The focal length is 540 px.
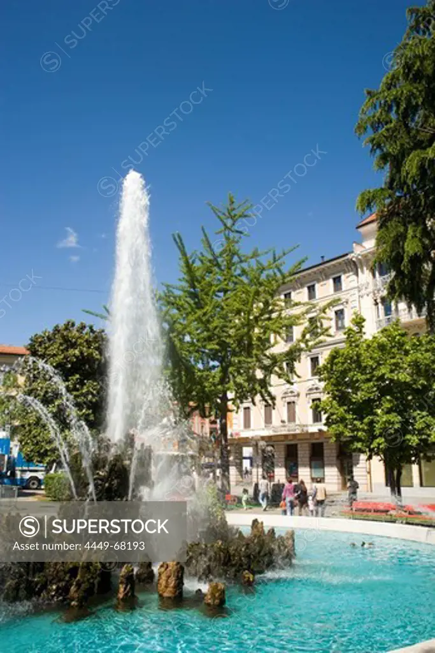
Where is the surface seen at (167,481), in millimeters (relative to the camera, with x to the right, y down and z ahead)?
(-1611, 5031, 17406)

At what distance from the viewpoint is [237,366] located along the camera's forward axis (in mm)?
24562

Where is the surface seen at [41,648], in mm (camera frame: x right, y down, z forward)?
(-2033, 3703, 6184)

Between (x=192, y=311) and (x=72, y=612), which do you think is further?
(x=192, y=311)

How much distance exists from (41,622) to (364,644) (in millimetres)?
4180

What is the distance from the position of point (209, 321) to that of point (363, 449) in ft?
28.0

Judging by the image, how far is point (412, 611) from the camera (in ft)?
25.7

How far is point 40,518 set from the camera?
9.42 m

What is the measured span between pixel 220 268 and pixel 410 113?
1356 cm

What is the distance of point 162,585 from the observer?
823 centimetres

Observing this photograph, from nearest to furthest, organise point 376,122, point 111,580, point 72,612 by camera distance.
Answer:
point 72,612
point 111,580
point 376,122

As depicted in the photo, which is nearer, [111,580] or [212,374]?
[111,580]

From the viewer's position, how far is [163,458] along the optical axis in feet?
61.2

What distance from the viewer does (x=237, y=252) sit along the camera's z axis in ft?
87.4

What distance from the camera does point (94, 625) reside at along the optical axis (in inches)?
276

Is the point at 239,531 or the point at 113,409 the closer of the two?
the point at 239,531

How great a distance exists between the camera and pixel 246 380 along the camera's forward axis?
956 inches

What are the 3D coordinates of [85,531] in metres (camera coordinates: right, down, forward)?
(-2.37, 3.68, 9.65)

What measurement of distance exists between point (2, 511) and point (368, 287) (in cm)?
3103

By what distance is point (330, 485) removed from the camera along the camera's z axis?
3738cm

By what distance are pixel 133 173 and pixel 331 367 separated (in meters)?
11.6

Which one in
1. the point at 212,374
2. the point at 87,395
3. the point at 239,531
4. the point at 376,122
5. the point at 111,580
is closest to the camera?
the point at 111,580

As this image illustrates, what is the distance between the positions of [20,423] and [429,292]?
23.2 m
